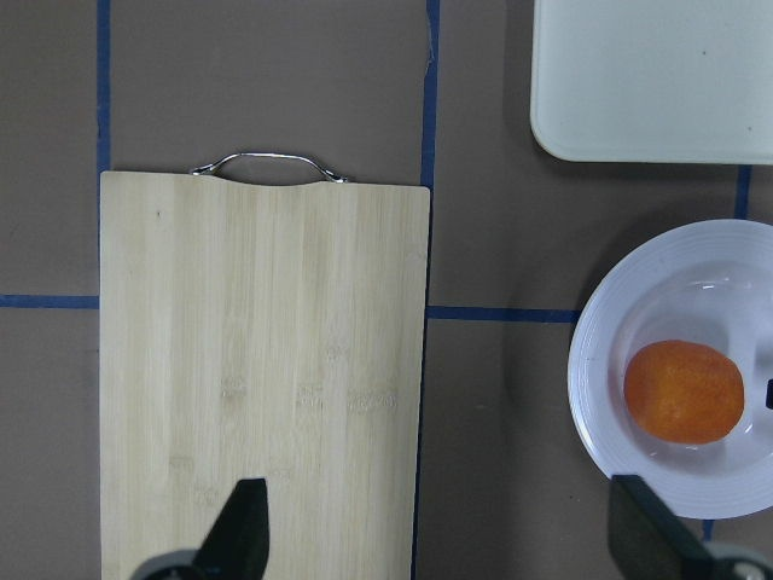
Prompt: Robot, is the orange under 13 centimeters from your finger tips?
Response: No.

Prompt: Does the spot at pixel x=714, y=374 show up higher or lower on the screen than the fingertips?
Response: Higher.

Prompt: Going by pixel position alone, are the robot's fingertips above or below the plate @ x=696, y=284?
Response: Below.

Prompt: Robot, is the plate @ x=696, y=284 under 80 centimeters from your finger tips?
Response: Yes.

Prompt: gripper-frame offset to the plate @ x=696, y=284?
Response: Right by 21.3 centimeters / up by 3.4 centimeters / forward by 26.3 centimeters.

